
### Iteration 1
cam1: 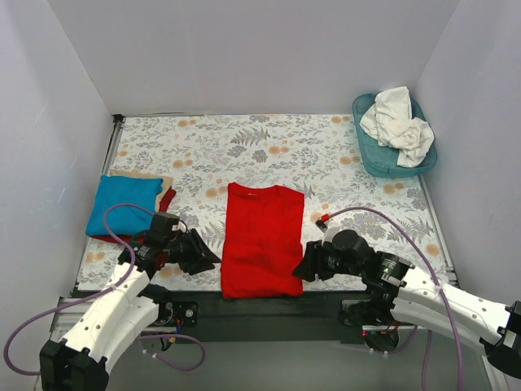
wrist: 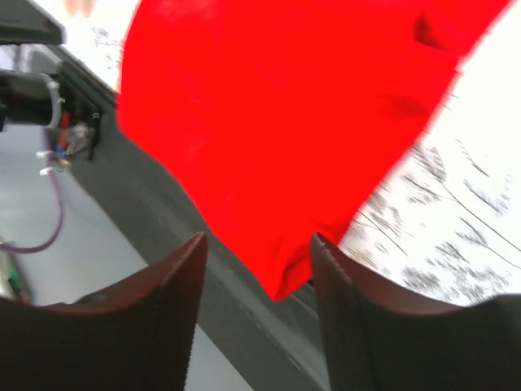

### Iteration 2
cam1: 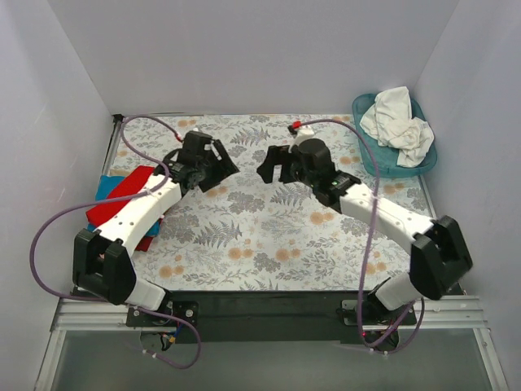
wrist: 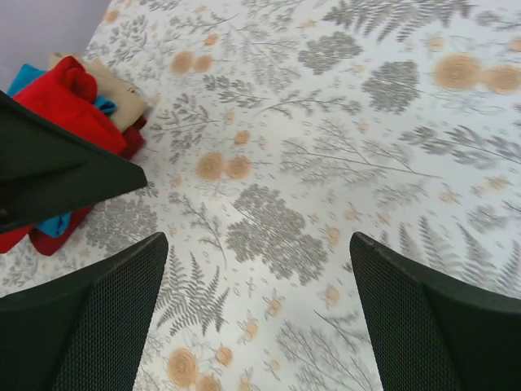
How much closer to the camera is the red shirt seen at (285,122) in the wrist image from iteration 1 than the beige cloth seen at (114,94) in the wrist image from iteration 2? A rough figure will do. 26 cm
